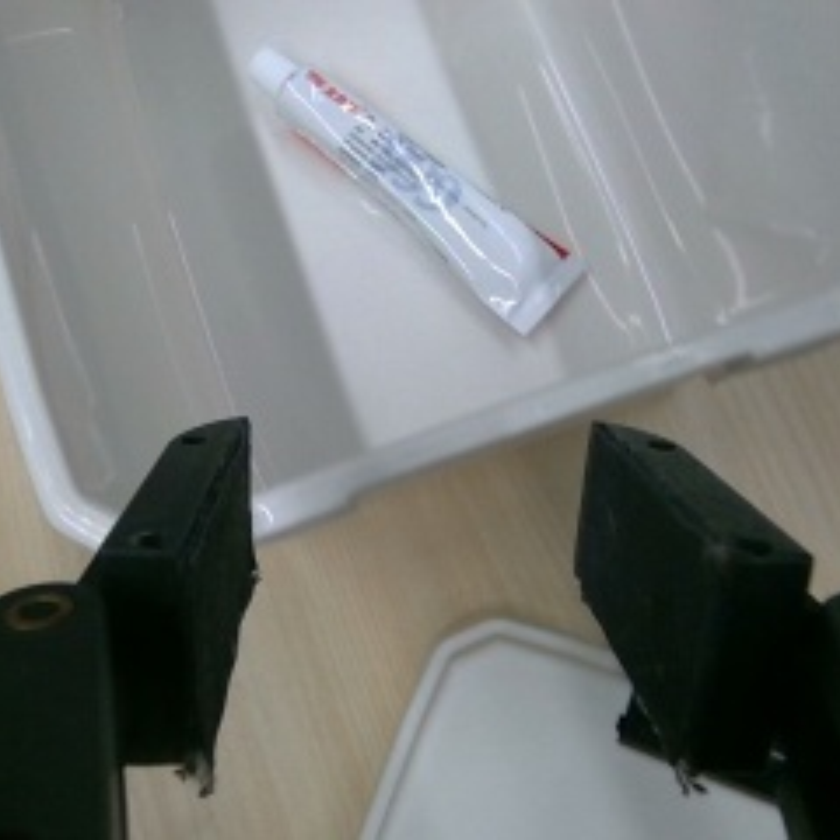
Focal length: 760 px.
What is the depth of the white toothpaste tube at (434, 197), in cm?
27.1
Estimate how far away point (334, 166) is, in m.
0.28
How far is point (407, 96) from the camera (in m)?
0.28
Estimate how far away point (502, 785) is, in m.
0.22
